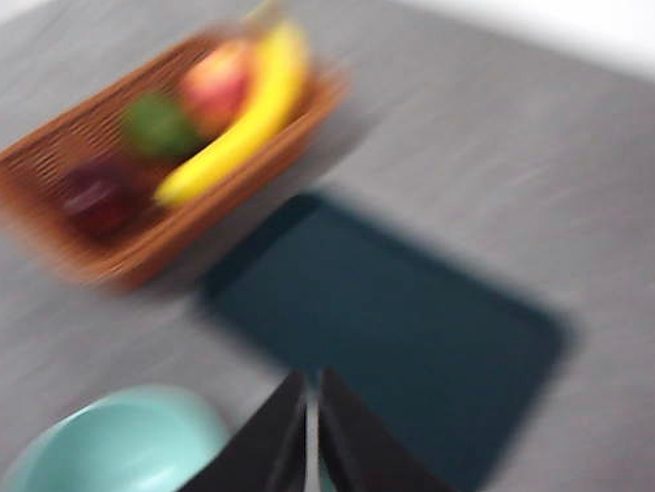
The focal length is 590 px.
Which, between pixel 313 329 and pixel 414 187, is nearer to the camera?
pixel 313 329

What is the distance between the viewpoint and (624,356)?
1.431ft

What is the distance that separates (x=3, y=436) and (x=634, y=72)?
2.306 feet

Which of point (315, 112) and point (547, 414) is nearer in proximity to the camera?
point (547, 414)

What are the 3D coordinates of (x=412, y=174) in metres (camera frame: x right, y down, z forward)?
(0.083, -0.070, 0.572)

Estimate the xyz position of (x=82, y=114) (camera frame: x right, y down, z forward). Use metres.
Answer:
(-0.223, -0.120, 0.531)

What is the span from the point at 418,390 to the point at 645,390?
15.7cm

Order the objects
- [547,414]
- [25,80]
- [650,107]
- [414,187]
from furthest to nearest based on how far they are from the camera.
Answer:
[25,80], [650,107], [414,187], [547,414]

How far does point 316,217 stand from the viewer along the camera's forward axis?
53.2 centimetres

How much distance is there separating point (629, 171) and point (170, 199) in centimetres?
42.5

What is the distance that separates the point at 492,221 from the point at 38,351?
1.283 ft

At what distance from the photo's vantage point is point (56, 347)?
0.449m

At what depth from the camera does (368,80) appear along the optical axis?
677 mm

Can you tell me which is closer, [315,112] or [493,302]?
[493,302]

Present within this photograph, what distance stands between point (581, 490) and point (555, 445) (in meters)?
0.030

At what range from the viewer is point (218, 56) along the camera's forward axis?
562 millimetres

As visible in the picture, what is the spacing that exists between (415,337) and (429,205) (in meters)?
0.146

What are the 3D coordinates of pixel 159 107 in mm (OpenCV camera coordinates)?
(-155, -128, 540)

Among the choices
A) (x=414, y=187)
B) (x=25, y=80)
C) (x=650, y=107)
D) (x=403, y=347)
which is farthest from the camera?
(x=25, y=80)

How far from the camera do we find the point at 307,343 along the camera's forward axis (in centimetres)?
44.4

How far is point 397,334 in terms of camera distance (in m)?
0.448

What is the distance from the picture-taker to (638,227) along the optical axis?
52.1 centimetres

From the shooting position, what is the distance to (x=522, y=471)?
0.382m
